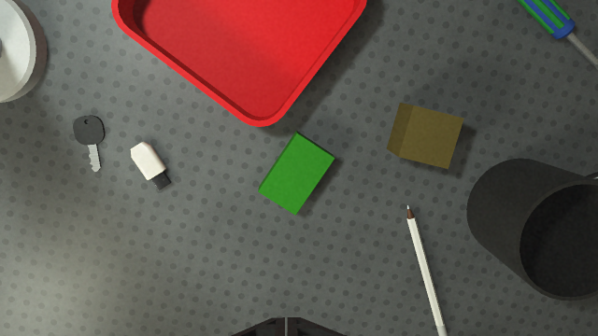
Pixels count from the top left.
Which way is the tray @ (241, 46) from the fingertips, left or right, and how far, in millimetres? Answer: 34 millimetres left
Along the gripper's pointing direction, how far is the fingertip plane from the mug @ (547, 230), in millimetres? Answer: 246 millimetres
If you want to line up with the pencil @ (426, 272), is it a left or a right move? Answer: right
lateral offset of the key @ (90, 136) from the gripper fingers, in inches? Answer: 6.3 inches left
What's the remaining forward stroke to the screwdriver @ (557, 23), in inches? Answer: 9.0 inches
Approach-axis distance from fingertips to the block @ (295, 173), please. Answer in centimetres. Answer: 22.6 centimetres
